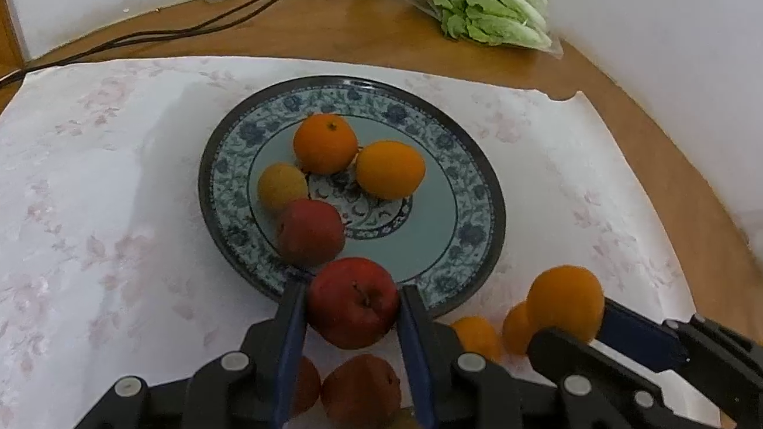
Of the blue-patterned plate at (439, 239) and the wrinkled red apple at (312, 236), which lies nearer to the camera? The wrinkled red apple
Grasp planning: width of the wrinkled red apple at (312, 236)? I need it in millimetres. About 30 mm
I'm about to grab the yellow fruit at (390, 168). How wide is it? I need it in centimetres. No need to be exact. About 4 cm
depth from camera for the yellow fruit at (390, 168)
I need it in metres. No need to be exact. About 0.19 m
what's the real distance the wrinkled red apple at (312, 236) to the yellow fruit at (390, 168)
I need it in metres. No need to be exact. About 0.06 m
